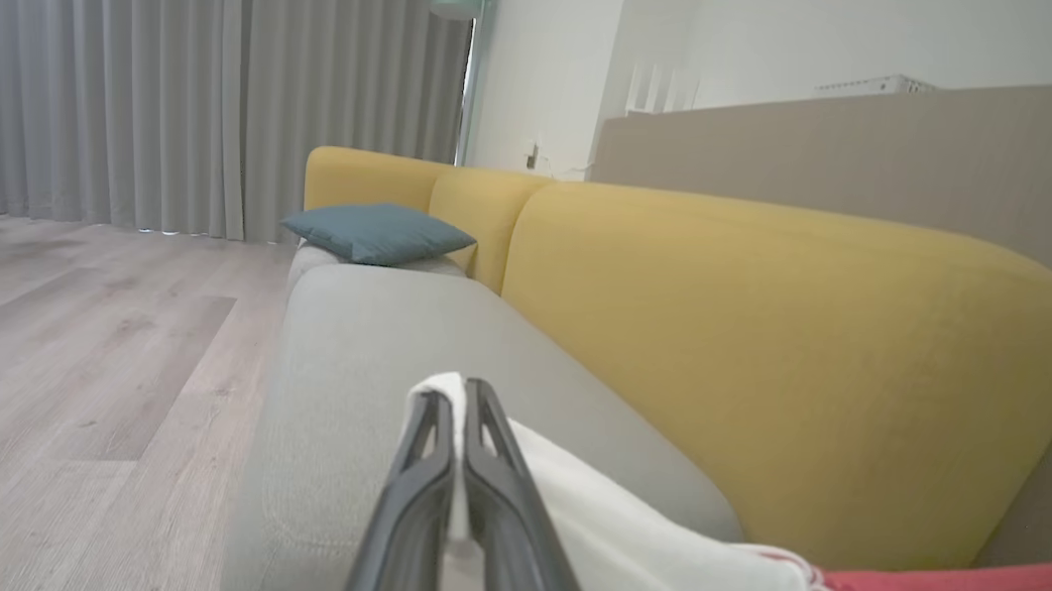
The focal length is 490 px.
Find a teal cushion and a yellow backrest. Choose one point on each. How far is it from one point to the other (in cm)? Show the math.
Teal cushion: pixel (371, 233), depth ≈ 146.6 cm
Yellow backrest: pixel (842, 352), depth ≈ 51.5 cm
Difference across the image ≈ 75.1 cm
Depth difference = 146.6 − 51.5 = 95.1 cm
Distance = √(difference across the image² + depth difference²) = √(75.1² + 95.1²) = 121.2 cm
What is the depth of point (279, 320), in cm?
191.6
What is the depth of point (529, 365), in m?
0.83
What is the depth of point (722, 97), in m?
1.46
